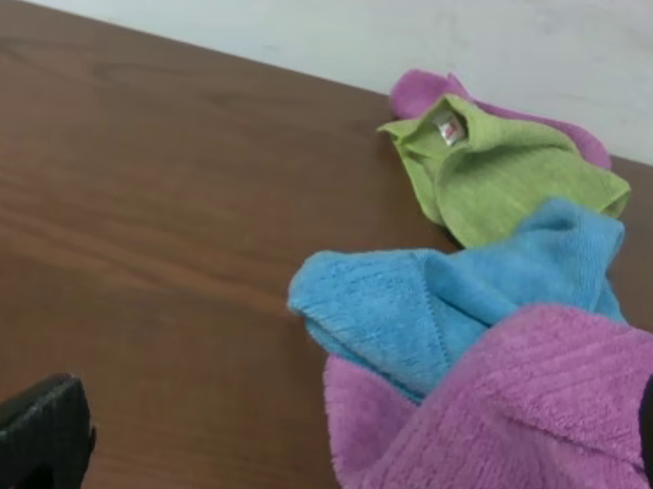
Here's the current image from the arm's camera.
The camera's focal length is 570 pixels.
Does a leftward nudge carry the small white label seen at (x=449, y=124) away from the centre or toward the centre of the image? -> Toward the centre
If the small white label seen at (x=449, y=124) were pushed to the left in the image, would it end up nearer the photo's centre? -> Yes
